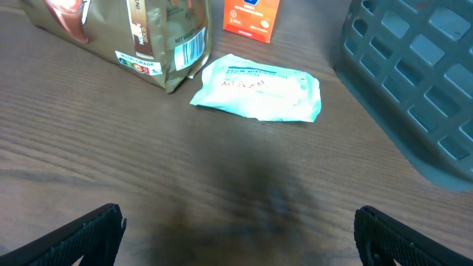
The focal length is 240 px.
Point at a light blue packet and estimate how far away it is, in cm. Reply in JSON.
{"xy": [264, 92], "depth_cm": 23.4}
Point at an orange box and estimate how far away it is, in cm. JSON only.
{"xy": [248, 14], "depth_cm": 30.2}
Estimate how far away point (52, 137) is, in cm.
21.3
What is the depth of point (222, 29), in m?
0.333
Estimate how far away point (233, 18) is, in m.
0.313
